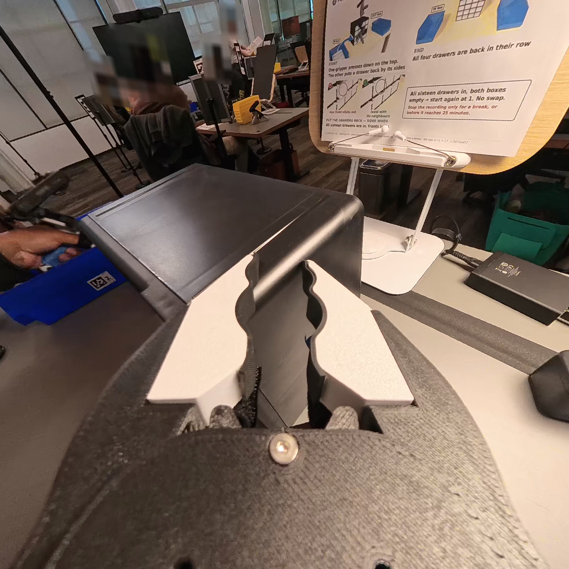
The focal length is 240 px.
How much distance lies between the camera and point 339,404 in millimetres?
69

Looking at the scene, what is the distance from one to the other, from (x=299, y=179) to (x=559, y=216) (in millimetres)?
2162

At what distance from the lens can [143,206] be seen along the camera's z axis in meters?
0.257

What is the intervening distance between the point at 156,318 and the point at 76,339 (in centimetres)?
15.6

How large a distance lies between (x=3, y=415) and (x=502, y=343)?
2.329ft

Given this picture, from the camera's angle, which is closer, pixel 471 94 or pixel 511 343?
pixel 471 94

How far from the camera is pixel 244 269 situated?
11.8 cm

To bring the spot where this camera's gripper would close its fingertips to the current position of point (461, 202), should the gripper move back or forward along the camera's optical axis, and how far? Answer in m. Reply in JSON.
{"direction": "forward", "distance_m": 1.730}

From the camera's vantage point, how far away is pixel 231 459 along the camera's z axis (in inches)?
1.91

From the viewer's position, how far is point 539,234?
1.258 meters

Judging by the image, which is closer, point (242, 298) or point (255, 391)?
point (242, 298)

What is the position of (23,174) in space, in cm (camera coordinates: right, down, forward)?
(-537.9, -225.7, 492.1)

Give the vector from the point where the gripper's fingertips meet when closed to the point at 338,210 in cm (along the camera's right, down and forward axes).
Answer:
(4.2, -4.0, 2.3)

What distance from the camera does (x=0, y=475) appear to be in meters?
0.302

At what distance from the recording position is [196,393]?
64mm

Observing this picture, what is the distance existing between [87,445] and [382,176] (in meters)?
2.074

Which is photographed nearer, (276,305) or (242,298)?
(242,298)

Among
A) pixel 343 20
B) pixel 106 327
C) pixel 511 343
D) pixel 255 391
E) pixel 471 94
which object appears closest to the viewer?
pixel 255 391

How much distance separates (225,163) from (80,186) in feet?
13.060

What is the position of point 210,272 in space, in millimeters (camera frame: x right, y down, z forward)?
(-48, -8, 157)

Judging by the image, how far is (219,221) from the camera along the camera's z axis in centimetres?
20.3

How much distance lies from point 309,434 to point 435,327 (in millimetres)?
339

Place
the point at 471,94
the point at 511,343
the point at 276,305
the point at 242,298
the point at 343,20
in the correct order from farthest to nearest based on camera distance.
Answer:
the point at 343,20
the point at 511,343
the point at 471,94
the point at 276,305
the point at 242,298

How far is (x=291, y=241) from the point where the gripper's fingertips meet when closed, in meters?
0.017

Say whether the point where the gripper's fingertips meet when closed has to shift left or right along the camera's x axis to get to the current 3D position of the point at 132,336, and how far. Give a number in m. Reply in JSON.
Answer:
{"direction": "left", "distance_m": 0.269}

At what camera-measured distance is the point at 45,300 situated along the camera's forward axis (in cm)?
45.5

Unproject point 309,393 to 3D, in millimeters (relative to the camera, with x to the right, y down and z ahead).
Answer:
(28, 120, 263)
